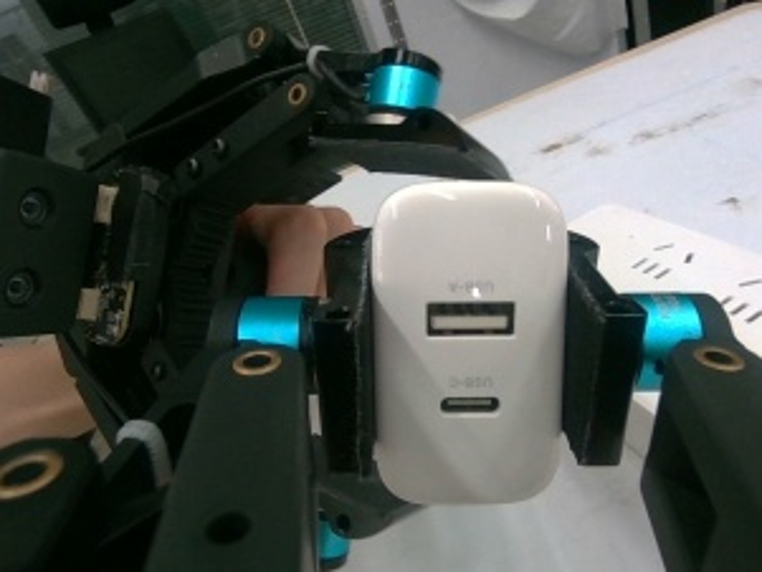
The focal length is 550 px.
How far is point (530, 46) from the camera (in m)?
1.670
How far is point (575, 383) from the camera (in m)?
0.095
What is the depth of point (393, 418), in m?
0.099
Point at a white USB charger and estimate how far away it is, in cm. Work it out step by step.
Position in the image: (467, 340)
Opposite edges: (470, 183), (470, 502)
Size in pixels = 502 - 183 = 319 px
Physical size ≈ 5.7 cm
Distance = focal length × physical size / size in pixels = 550 × 5.7 / 319 = 9.8 cm
